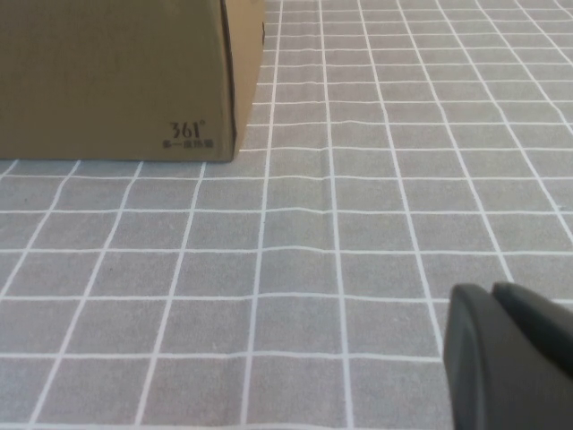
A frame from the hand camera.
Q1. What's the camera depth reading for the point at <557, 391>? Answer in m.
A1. 0.080

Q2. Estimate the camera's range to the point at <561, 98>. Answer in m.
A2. 0.480

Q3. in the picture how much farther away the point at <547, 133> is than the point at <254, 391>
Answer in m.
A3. 0.177

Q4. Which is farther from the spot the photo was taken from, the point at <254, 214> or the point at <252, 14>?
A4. point at <252, 14>

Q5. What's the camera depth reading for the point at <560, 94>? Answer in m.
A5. 0.486

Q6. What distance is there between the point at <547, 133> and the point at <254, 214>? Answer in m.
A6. 0.251

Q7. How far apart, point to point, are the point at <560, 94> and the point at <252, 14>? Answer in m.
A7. 0.282

